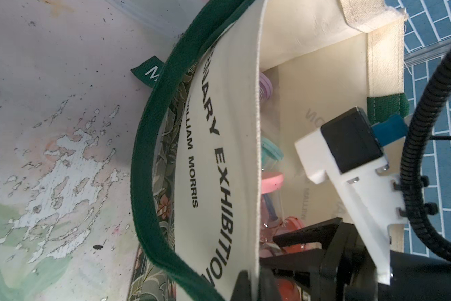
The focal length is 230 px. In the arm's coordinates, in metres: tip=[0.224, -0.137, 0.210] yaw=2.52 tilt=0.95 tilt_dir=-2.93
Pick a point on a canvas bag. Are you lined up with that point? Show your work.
Canvas bag: pixel (308, 26)
Where the gripper would land if lowered straight down: (127, 213)
Gap right in the image ≈ 0.089 m
Gap up in the image ≈ 0.161 m
Image right, in the arm's axes = (cos(yaw), sin(yaw)) = (cos(2.52), sin(2.52)) = (-0.813, 0.582)
Image up, in the arm's axes = (-sin(yaw), cos(yaw)) = (-0.582, -0.813)
Move = gap right × image right + gap up × image up = 0.089 × (-0.813, 0.582) + 0.161 × (-0.582, -0.813) = (-0.166, -0.079) m
New position = tip + move = (0.224, -0.137) + (-0.166, -0.079) = (0.058, -0.216) m
Length of the move = √((-0.166)² + (-0.079)²) = 0.184 m
Lined up (within 0.02 m)? 0.184 ≥ 0.02, so no
